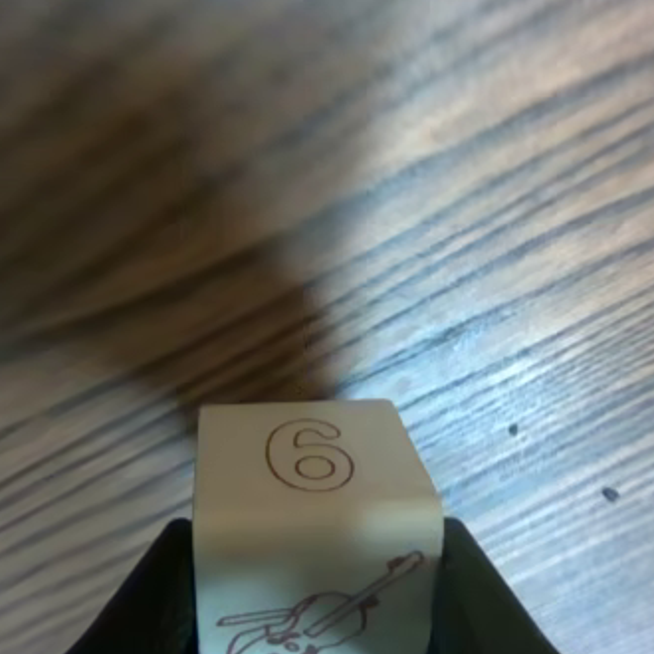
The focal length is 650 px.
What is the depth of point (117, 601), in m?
0.074
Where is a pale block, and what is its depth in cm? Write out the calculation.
Location: (318, 514)
Edges: (195, 545), (441, 539)
Size in the image = √((441 - 195)² + (545 - 539)²) = 246 px
Actual size ≈ 3.1 cm
Distance from the camera = focal length · actual size / size in the image = 650 · 3.1 / 246 = 8.2 cm
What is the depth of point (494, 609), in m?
0.070
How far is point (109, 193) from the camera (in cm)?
10.0
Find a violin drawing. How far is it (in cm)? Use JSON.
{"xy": [284, 641], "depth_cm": 8.4}
